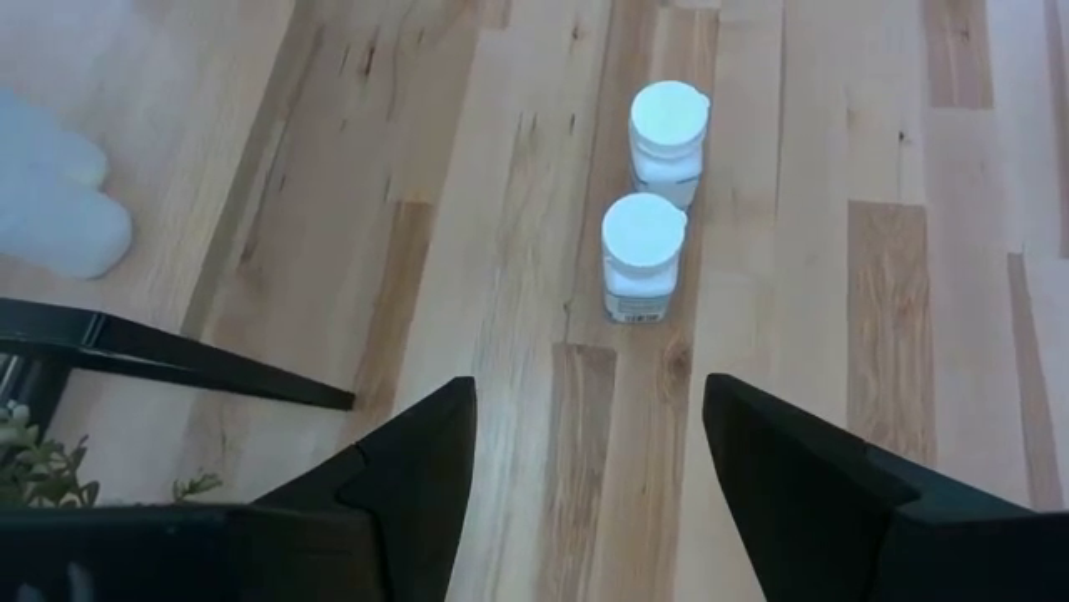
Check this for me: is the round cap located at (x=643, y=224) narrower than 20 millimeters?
No.

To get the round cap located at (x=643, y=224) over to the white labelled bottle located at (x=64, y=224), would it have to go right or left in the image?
Left.

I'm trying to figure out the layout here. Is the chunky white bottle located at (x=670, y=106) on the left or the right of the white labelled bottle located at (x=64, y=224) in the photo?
Right.

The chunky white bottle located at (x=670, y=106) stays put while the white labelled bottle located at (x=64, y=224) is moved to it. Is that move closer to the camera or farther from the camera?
Farther.

